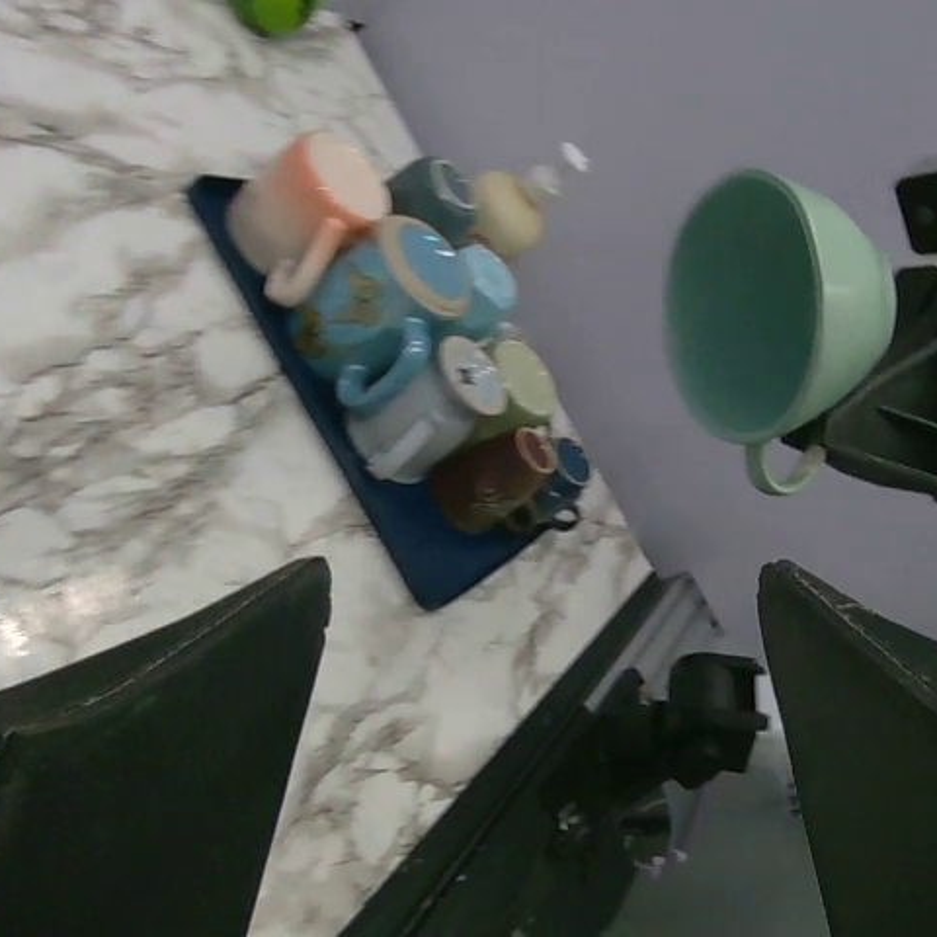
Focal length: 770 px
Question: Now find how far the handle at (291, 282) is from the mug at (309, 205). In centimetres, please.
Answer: 5.4 centimetres.

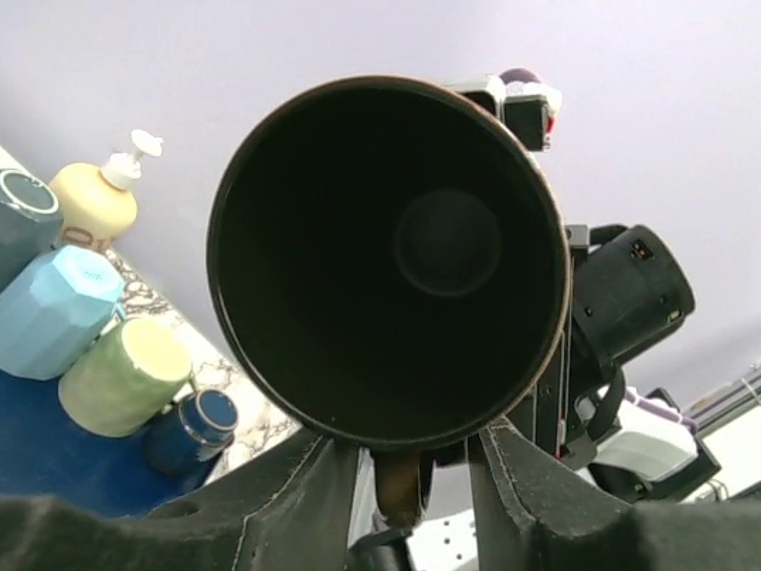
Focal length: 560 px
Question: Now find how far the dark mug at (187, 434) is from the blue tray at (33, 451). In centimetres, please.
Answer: 12.1 centimetres.

